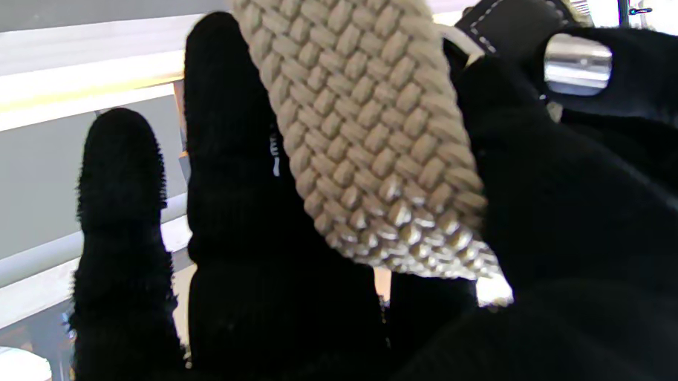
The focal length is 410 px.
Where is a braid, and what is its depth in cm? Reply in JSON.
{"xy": [356, 81], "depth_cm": 7.2}
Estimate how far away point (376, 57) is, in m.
0.071
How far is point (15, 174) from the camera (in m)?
0.290
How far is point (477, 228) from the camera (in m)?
0.072
